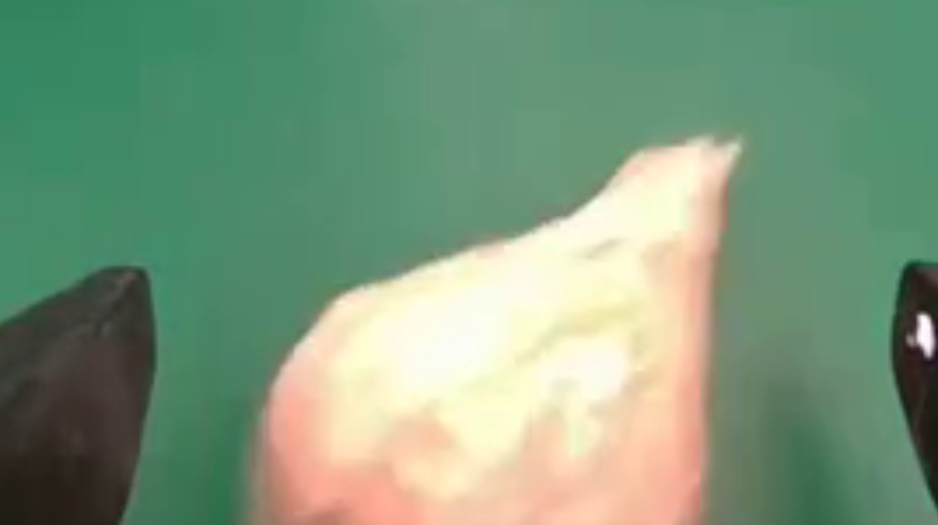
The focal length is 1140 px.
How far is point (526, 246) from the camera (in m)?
0.123
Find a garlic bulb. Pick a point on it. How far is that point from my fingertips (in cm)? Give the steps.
Where the fingertips would meet: pixel (529, 325), depth ≈ 10.9 cm
Garlic bulb: pixel (477, 467), depth ≈ 10.4 cm
Ahead = object depth − fingertip depth = 10.4 − 10.9 = -0.5 cm
Right of the fingertips ≈ -0.5 cm
Down from the fingertips ≈ 1.2 cm
Straight-line distance = √(ahead² + right² + down²) = √((-0.5)² + (-0.5)² + 1.2²) = 1.4 cm
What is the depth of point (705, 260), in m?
0.129
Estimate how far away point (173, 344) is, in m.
0.142
